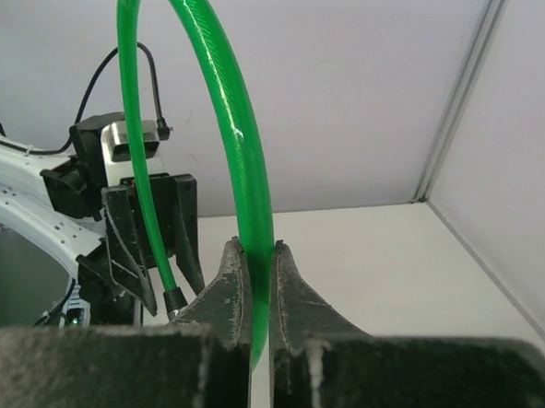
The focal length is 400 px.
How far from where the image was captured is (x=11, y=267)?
733mm

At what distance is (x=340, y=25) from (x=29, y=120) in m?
0.63

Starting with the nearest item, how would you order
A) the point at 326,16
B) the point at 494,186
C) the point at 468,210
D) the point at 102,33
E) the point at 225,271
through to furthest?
1. the point at 225,271
2. the point at 102,33
3. the point at 326,16
4. the point at 494,186
5. the point at 468,210

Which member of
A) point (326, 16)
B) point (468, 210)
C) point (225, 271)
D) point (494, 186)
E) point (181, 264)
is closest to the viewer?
point (225, 271)

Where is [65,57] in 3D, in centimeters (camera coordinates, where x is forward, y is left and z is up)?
(70.4, 37.2, 26.3)

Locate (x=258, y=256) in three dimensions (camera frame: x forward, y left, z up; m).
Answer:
(0.127, 0.004, -0.017)

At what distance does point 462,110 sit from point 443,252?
33.1cm

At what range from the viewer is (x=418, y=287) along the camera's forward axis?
798 mm

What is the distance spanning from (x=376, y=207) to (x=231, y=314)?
0.96 meters

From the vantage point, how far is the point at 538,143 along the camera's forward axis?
742 millimetres

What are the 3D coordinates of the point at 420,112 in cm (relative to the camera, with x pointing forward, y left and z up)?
(93.4, -34.4, 21.4)

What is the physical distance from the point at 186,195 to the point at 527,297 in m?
0.73

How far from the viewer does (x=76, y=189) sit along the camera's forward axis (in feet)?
1.53

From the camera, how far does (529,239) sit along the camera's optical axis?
0.77 meters

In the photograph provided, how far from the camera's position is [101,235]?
61.5cm

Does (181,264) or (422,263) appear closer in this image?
(181,264)

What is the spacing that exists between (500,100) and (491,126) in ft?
0.18

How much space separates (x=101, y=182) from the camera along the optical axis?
0.46 m

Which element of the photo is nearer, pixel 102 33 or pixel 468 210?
pixel 102 33

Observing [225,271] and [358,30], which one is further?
[358,30]

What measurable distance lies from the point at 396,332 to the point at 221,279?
2.215ft

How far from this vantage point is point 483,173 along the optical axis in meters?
0.88

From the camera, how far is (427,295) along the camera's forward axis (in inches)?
30.80
